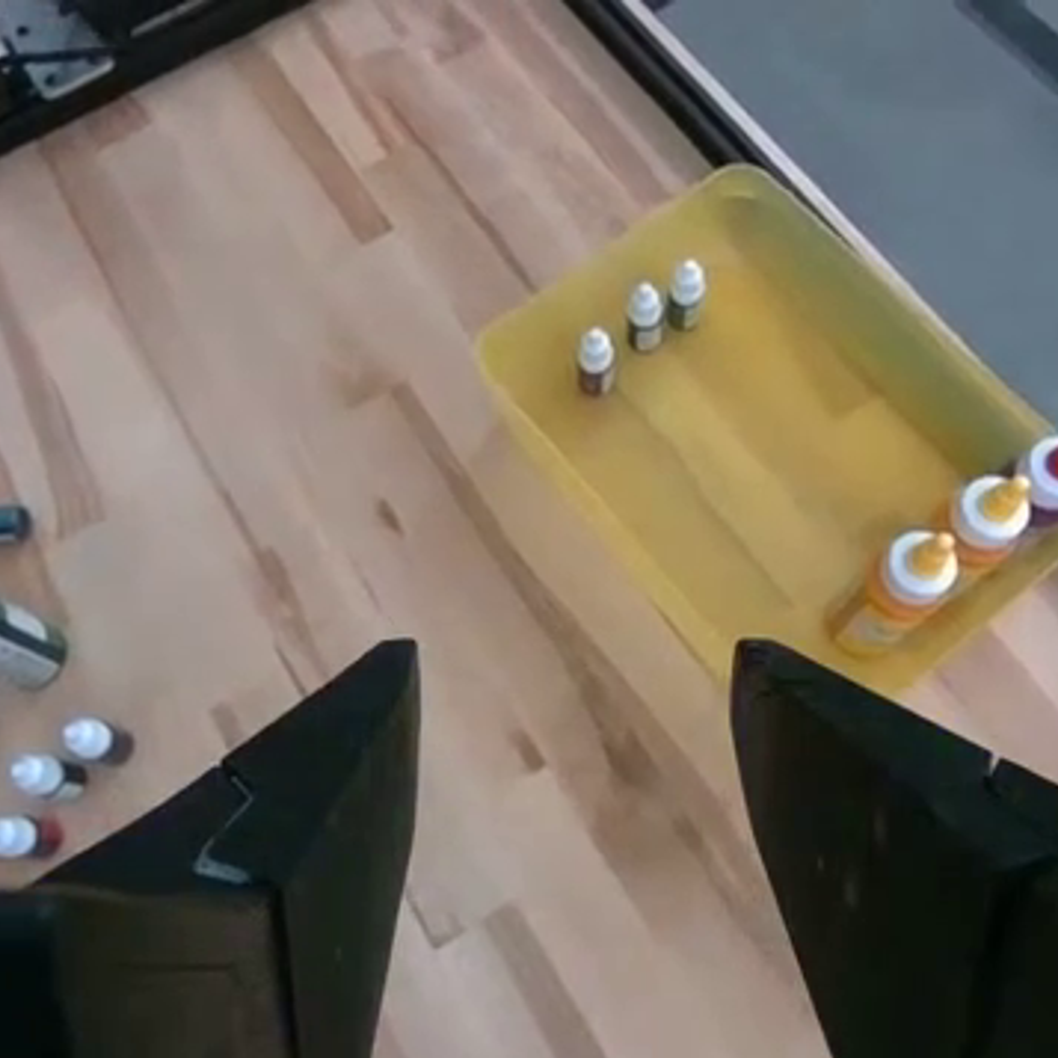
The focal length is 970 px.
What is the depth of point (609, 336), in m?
0.54
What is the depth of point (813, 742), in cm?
9.0
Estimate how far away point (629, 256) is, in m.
0.50
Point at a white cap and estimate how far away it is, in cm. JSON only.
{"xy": [600, 351], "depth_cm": 49.9}
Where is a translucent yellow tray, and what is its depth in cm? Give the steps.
Position in the image: (789, 434)
Opposite edges: (626, 236), (963, 638)
Apparent size = √((963 - 626)² + (638 - 236)²) = 525 px
True size ≈ 25.3 cm
Depth = focal length × true size / apparent size = 970 × 25.3 / 525 = 46.7 cm
